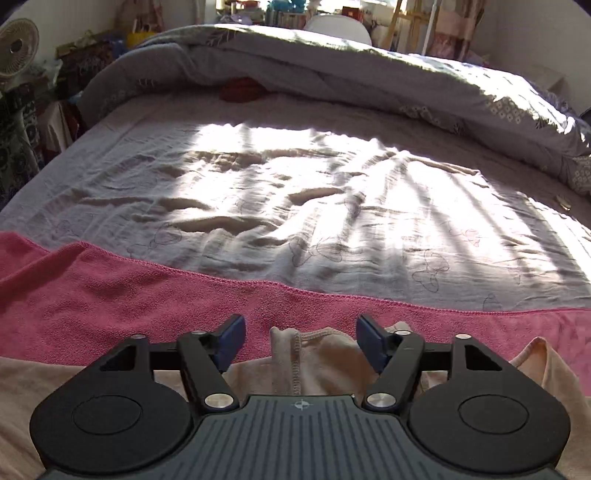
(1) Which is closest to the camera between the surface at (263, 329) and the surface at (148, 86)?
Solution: Weighing the surface at (263, 329) against the surface at (148, 86) for camera distance, the nearer is the surface at (263, 329).
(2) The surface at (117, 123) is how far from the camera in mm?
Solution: The range from the camera to the surface at (117, 123) is 413 millimetres.
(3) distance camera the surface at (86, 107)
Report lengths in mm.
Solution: The estimated depth of the surface at (86, 107) from the camera is 497 millimetres.
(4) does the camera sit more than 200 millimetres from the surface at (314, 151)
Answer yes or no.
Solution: Yes.
